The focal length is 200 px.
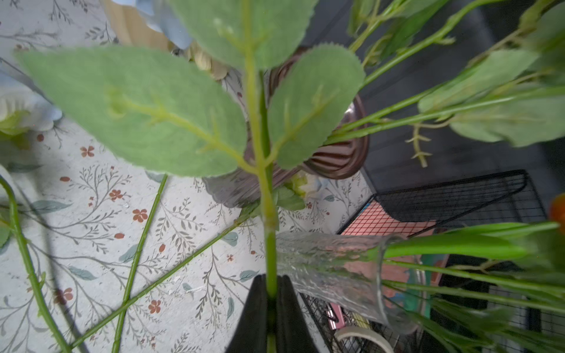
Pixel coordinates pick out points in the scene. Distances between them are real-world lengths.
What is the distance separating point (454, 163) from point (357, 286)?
349 millimetres

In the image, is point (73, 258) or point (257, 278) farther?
point (73, 258)

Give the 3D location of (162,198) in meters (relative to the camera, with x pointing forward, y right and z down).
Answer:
(0.270, -0.151, 0.033)

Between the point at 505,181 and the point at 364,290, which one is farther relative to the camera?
the point at 505,181

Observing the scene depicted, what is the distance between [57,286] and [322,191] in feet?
1.318

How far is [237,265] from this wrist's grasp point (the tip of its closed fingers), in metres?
0.229

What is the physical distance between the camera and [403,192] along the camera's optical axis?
454 millimetres

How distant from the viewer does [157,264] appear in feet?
0.825

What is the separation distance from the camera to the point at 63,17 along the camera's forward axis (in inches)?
10.04

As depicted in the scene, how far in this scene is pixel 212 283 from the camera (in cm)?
27.8

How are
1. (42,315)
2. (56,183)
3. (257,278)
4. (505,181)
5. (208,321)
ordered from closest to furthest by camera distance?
1. (257,278)
2. (42,315)
3. (56,183)
4. (208,321)
5. (505,181)

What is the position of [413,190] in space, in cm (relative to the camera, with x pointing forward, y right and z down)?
(44.0, 30.9, 3.7)

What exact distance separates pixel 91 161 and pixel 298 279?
28.8 centimetres

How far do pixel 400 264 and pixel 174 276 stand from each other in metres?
0.260

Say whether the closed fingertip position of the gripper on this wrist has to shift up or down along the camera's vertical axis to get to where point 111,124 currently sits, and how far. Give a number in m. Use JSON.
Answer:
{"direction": "up", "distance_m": 0.062}

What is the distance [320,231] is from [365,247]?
0.701 feet

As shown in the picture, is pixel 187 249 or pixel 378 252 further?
pixel 187 249

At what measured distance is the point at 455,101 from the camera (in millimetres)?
127

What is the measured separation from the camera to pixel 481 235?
4.93 inches

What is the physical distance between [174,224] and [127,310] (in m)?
0.098

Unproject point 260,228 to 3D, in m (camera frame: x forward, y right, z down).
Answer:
(0.334, -0.023, 0.088)

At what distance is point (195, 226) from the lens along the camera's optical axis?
0.283 m

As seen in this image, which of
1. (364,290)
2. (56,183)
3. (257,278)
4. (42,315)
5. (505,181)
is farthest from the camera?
(505,181)

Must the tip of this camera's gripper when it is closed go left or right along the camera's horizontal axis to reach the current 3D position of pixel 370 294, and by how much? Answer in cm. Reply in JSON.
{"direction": "right", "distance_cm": 8.1}

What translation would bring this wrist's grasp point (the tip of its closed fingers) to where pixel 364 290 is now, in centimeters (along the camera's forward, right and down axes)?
(7.7, 7.8, 4.5)

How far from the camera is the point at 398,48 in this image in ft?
0.455

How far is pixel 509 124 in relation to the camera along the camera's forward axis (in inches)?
4.74
